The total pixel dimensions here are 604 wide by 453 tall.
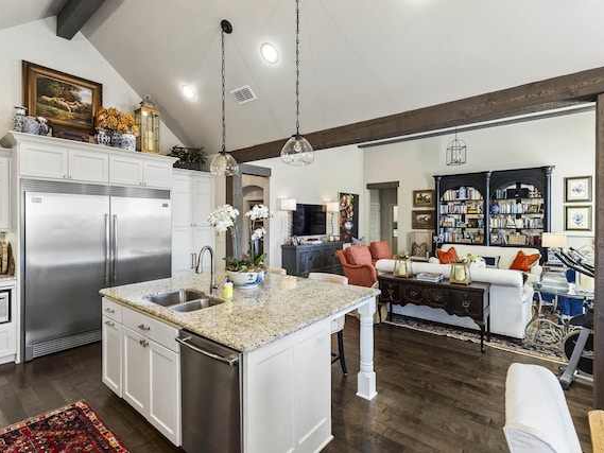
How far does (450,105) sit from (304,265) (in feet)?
15.1

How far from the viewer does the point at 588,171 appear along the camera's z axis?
256 inches

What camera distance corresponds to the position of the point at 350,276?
5.51m

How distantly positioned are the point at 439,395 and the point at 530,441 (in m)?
2.32

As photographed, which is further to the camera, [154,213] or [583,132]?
[583,132]

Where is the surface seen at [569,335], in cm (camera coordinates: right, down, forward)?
(263, 108, 323)

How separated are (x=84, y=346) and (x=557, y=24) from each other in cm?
558

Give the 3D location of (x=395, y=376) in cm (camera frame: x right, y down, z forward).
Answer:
(89, 143, 315)

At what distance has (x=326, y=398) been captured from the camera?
2.20 meters

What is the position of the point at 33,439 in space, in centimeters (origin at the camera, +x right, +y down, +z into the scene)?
(-184, 147, 226)

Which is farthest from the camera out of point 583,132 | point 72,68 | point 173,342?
point 583,132

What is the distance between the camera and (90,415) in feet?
8.31

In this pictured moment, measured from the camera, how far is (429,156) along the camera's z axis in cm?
844

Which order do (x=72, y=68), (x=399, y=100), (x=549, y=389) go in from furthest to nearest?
(x=72, y=68), (x=399, y=100), (x=549, y=389)

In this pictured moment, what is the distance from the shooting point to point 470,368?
3.30m

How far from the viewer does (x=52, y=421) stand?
8.06 ft

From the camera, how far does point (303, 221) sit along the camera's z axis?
24.7 ft

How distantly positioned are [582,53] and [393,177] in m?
6.70

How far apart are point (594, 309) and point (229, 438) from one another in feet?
9.18

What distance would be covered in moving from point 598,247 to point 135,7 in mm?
5097

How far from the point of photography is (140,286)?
114 inches

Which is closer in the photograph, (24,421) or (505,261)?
(24,421)
